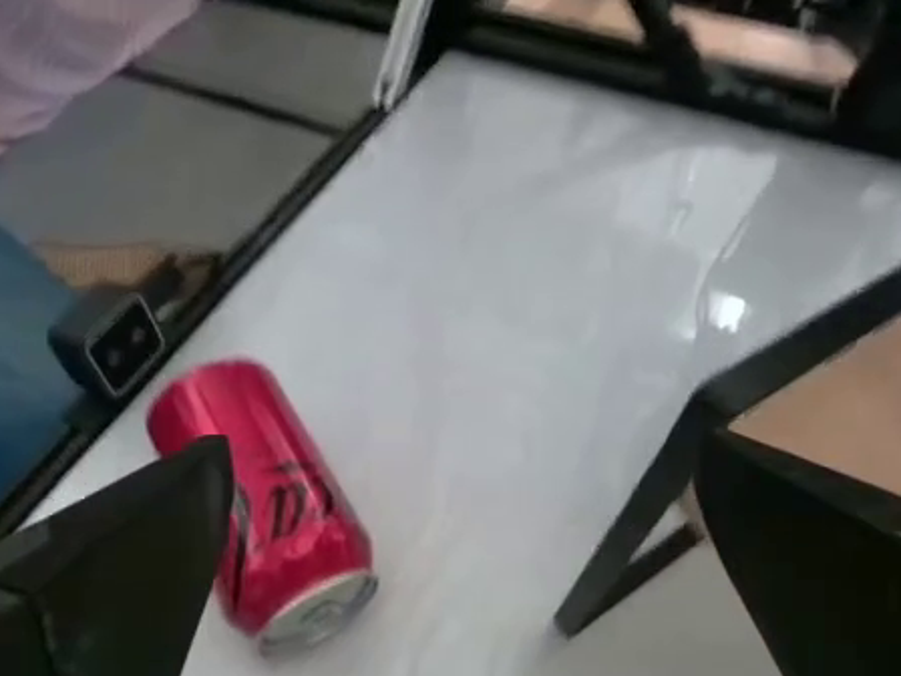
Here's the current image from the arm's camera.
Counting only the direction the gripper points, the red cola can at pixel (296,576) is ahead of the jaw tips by 11 centimeters.
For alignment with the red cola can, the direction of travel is left.
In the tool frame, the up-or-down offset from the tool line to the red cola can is 11 centimeters down.
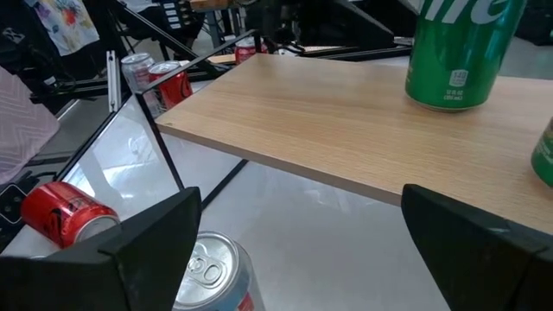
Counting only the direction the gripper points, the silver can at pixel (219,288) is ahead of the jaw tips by 3 centimeters.
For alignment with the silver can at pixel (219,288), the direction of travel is left.
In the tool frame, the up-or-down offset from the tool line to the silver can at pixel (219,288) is 8 centimeters down.
